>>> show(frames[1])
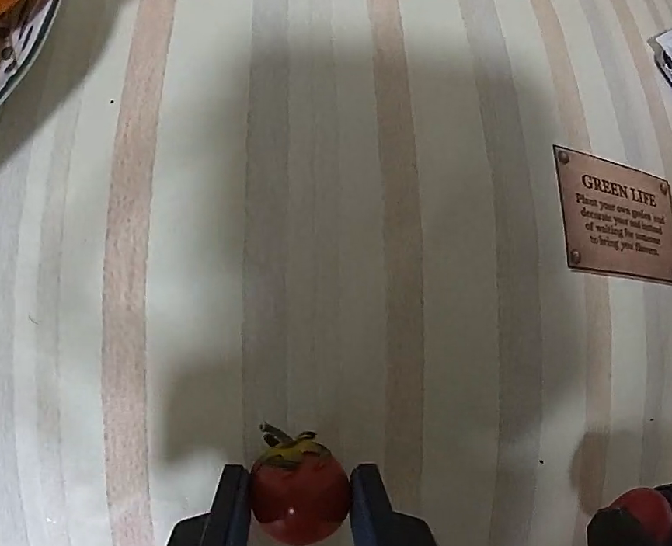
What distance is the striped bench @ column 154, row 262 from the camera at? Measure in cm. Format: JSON {"estimate_cm": 13.0}
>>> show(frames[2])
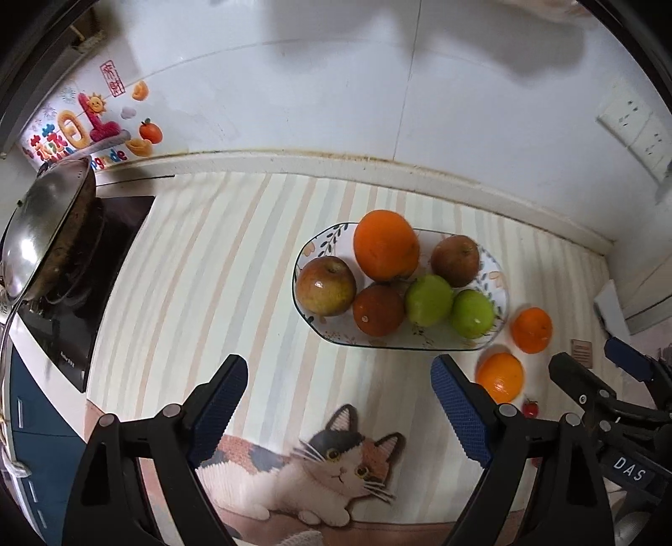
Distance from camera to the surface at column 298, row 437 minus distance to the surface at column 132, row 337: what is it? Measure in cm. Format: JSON {"estimate_cm": -4.0}
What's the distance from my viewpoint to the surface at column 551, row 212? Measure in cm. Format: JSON {"estimate_cm": 33.6}
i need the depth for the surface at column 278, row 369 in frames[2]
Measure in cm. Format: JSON {"estimate_cm": 28.7}
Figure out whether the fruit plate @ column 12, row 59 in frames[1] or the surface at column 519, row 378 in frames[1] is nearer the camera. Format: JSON {"estimate": "fruit plate @ column 12, row 59 in frames[1]"}
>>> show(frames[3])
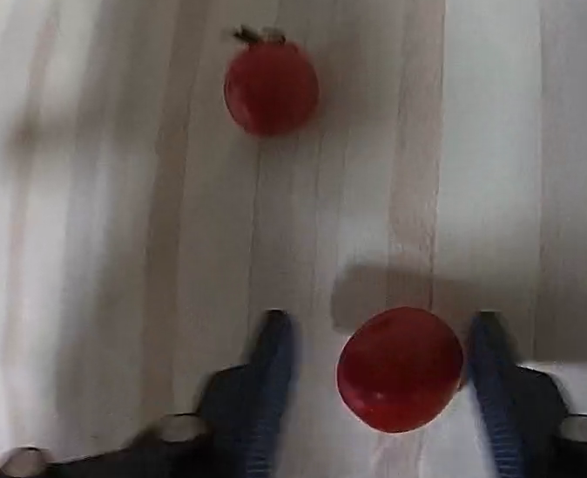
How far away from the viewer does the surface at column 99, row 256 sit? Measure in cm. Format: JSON {"estimate_cm": 18.8}
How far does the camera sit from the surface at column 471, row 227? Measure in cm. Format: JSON {"estimate_cm": 13.3}
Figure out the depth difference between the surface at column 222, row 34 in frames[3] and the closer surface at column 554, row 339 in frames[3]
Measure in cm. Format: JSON {"estimate_cm": 4.9}
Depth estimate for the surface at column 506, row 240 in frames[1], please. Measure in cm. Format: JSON {"estimate_cm": 15.5}
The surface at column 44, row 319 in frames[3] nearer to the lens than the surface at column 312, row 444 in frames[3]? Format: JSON {"estimate": false}
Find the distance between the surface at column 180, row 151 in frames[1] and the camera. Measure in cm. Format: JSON {"estimate_cm": 13.7}
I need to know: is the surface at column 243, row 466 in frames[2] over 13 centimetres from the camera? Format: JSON {"estimate": true}
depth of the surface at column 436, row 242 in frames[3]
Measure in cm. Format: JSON {"estimate_cm": 13.6}
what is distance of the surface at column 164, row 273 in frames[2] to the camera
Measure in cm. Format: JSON {"estimate_cm": 33.6}
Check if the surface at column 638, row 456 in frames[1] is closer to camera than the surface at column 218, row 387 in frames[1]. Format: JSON {"estimate": false}
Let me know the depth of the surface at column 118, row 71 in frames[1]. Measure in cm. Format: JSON {"estimate_cm": 13.7}
